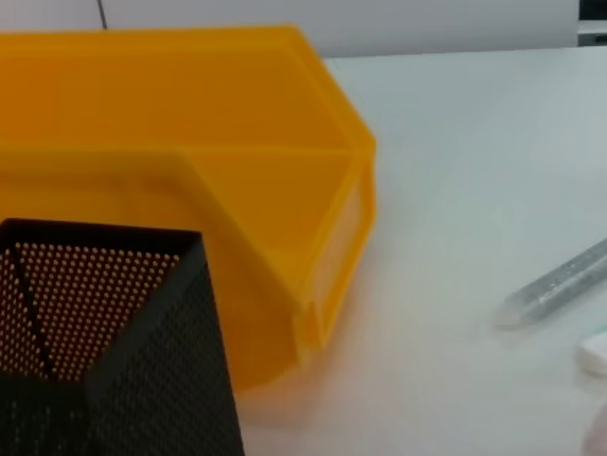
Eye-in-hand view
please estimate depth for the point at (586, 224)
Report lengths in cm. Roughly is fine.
The depth is 46 cm.
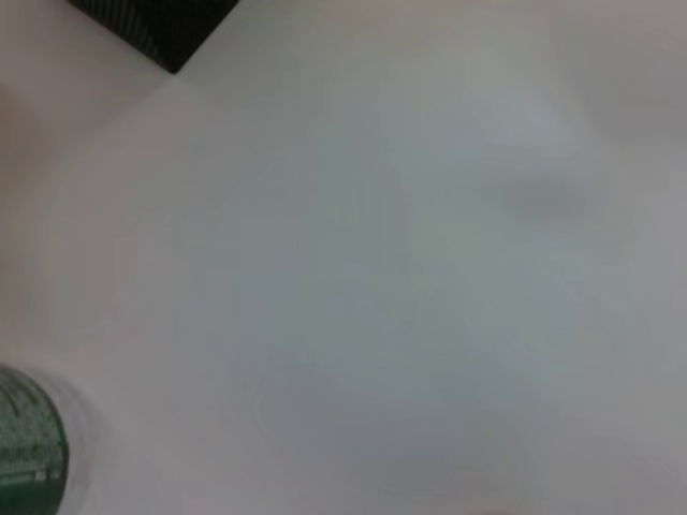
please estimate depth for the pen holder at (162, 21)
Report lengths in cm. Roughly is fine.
The depth is 21 cm.
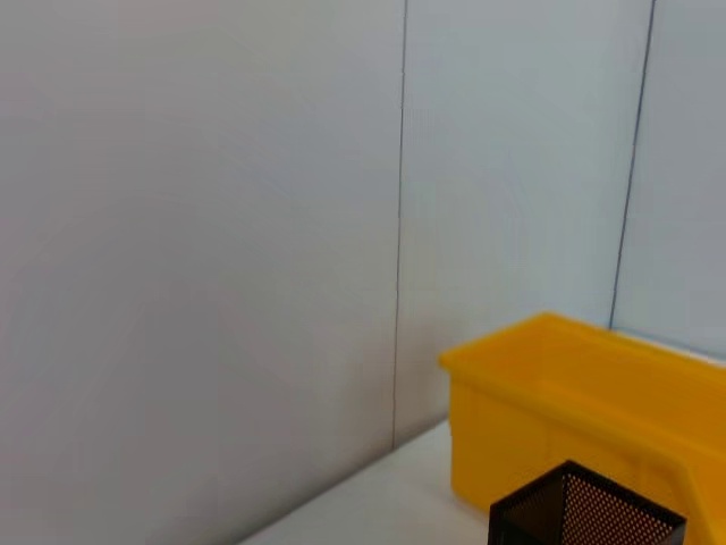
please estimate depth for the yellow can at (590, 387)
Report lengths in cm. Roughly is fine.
The depth is 57 cm.
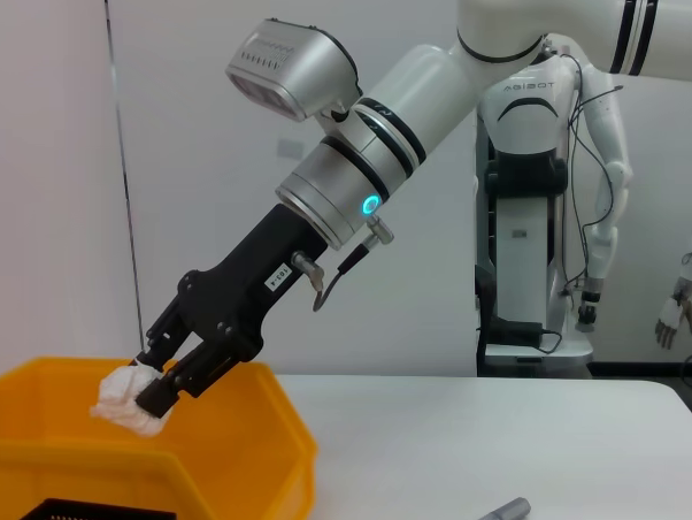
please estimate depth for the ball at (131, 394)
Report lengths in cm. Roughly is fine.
The depth is 44 cm.
